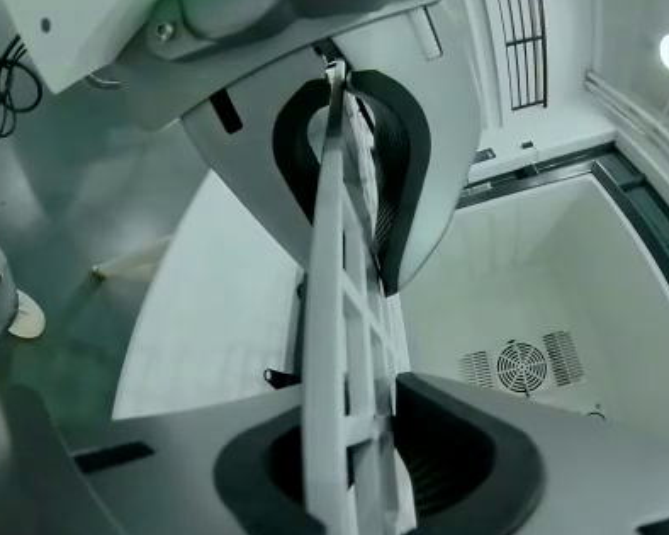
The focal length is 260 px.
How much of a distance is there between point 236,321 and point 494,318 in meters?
0.405

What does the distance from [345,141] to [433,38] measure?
0.191 feet

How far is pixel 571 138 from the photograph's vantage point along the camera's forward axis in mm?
2636

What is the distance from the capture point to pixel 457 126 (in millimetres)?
67

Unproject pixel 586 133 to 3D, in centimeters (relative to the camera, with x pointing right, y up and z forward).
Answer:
(388.5, 212.1, 249.8)

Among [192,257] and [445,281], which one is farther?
[445,281]

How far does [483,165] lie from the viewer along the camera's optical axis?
3379 mm

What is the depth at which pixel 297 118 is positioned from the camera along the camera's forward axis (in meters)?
0.069

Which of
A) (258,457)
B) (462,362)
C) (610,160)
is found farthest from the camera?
(610,160)

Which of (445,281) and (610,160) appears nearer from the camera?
(445,281)

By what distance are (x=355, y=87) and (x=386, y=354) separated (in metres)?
0.107

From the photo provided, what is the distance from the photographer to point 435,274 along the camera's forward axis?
16.48 inches

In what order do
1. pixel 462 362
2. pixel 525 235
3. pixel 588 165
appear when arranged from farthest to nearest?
pixel 462 362 > pixel 525 235 > pixel 588 165

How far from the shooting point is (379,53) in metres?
0.056

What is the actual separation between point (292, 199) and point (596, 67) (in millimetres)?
5928

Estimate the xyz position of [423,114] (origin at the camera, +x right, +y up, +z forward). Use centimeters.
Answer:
(2.5, 4.6, 6.5)

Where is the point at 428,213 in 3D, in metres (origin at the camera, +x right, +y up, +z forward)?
(0.033, 0.019, 0.085)

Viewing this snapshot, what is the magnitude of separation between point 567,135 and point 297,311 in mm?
4855

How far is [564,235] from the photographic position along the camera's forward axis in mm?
300

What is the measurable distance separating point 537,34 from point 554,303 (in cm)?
483.6

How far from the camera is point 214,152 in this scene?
74 mm

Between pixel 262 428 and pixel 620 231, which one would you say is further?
pixel 620 231

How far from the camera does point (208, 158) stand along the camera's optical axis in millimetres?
75
